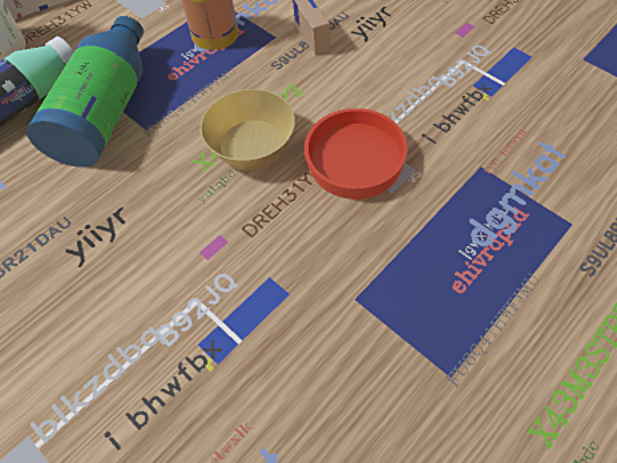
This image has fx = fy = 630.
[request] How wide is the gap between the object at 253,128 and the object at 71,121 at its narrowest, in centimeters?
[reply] 8.0cm
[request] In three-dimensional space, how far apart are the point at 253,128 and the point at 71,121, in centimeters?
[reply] 15.9cm
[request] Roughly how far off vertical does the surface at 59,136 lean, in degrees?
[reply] 0°
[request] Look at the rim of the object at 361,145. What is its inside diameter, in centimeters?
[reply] 8.5cm
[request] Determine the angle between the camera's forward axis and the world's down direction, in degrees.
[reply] 31°
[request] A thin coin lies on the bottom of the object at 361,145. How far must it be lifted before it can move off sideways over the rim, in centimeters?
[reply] 1.5cm
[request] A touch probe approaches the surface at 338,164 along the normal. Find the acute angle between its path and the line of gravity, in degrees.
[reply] 0°
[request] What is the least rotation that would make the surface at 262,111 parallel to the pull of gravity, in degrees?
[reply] 23°
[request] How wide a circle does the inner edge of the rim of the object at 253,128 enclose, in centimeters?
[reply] 8.2cm
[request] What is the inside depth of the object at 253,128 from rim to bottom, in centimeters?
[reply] 3.0cm
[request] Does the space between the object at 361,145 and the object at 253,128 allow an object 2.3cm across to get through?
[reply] no
